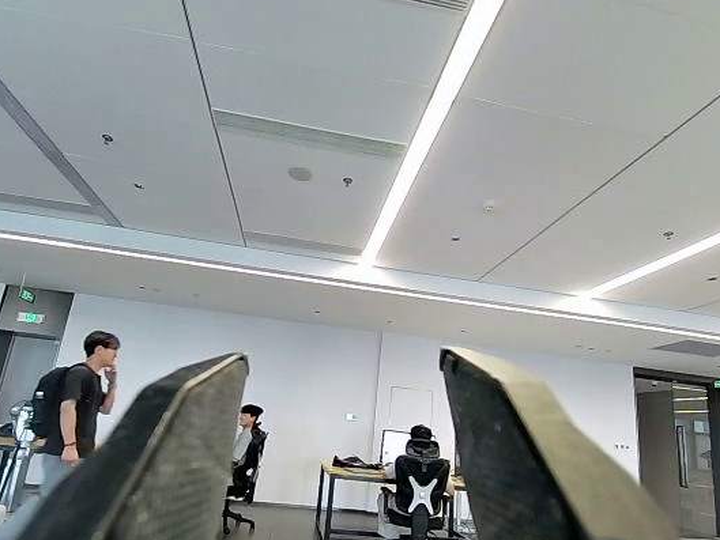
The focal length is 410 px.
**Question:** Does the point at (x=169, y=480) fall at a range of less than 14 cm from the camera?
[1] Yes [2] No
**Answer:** 1

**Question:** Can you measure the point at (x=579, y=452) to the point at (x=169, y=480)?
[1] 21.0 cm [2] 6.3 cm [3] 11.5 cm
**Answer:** 2

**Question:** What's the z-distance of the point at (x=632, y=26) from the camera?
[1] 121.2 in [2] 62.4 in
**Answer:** 2

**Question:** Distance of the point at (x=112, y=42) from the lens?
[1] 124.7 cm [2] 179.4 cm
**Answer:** 2

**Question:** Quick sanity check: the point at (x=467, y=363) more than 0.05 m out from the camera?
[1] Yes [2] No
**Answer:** 1

